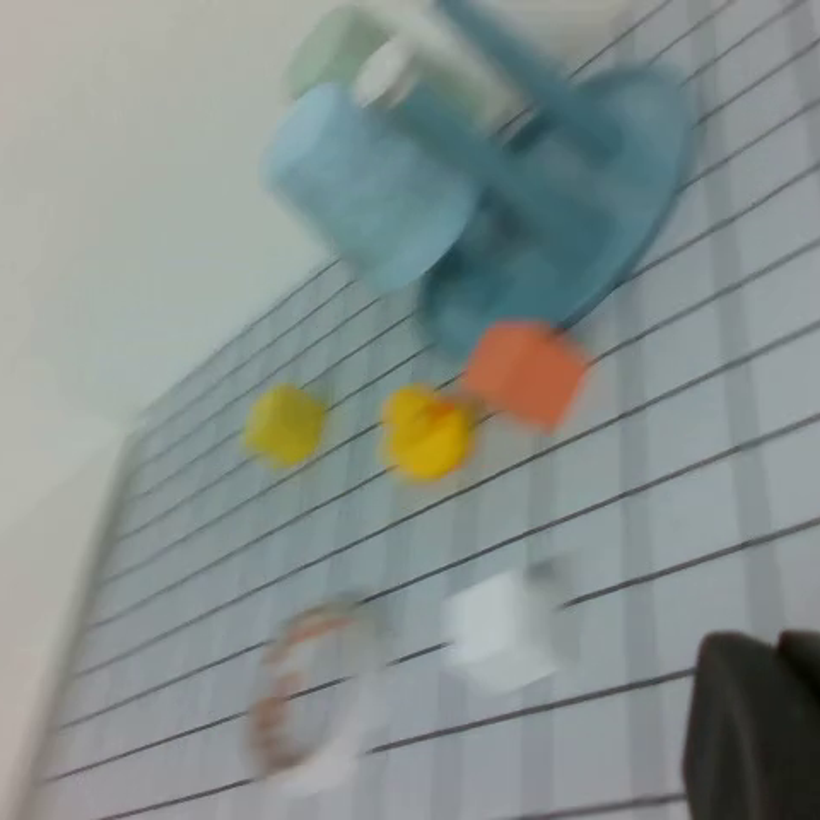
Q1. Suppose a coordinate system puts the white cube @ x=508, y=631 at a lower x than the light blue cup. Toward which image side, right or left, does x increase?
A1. Left

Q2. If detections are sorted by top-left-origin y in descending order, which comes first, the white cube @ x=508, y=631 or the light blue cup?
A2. The white cube

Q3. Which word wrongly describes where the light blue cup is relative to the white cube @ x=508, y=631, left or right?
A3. Right

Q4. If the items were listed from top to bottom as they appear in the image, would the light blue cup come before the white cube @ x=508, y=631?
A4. Yes

